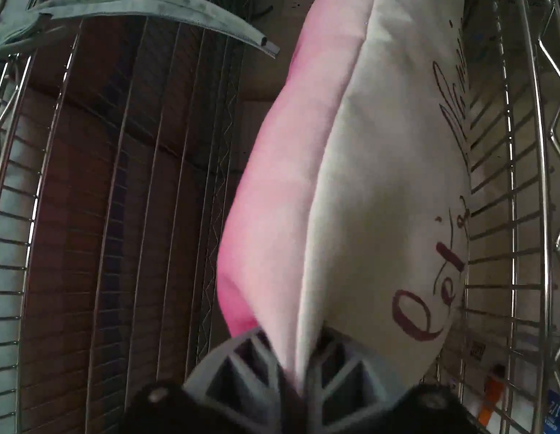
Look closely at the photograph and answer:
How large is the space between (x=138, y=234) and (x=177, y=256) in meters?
0.11

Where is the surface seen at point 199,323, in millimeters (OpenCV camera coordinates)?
(-142, 186, 619)

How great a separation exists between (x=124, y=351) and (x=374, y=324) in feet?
1.26

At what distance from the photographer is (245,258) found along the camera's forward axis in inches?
4.56

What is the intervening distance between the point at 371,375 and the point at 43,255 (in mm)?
315

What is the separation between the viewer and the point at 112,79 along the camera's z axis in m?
0.38

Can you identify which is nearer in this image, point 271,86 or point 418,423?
point 418,423

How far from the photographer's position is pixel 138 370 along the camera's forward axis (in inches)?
17.54

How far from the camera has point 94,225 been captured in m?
0.36

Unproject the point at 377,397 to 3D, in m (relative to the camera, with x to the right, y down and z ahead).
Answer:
(0.023, 0.042, 0.079)

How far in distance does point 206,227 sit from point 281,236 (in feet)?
1.77

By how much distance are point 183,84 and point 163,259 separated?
0.27 m

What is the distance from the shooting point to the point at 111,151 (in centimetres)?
38.5

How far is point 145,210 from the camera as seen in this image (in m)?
0.46

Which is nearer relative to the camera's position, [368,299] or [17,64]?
[368,299]

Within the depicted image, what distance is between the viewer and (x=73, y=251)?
33.3 cm

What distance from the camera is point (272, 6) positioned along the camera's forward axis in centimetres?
82.4

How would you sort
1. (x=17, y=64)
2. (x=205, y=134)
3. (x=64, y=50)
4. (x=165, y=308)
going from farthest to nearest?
(x=205, y=134), (x=165, y=308), (x=64, y=50), (x=17, y=64)

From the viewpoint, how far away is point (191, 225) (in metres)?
0.59

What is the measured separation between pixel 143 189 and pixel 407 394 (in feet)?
1.42

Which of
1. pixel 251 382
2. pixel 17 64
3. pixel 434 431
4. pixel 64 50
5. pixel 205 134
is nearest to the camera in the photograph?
pixel 434 431

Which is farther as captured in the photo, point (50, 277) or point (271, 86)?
point (271, 86)

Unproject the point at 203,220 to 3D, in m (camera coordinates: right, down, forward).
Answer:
(-0.133, 0.005, 0.625)
